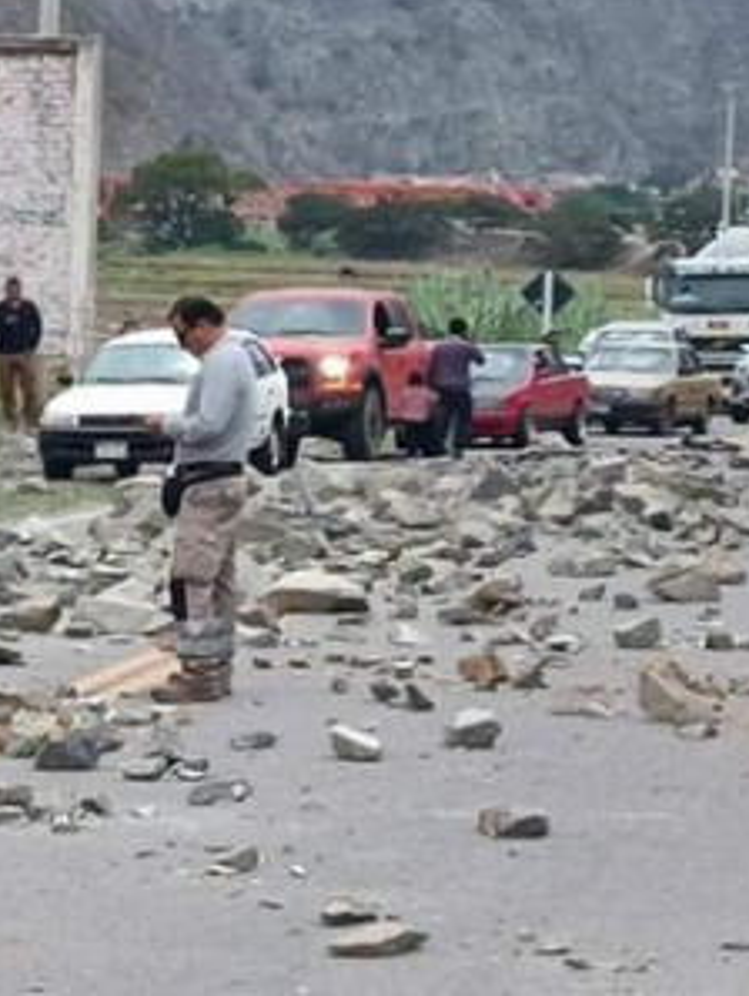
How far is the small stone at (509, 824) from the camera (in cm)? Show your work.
Edge pixels: (477, 823), (550, 825)
Real span ≈ 24.1 cm
Apparent span = sqrt((550 - 477)^2 + (825 - 823)^2) = 73 px
Focal length ≈ 3740 px
Distance from the camera = focal length * real span / apparent span = 3740 * 24.1 / 73 = 1234.7 cm
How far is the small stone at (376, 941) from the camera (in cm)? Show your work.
Edge pixels: (325, 945), (428, 934)
Real span ≈ 27.5 cm
Apparent span = sqrt((428 - 325)^2 + (945 - 934)^2) = 104 px
Distance from the camera = focal length * real span / apparent span = 3740 * 27.5 / 104 = 988.9 cm
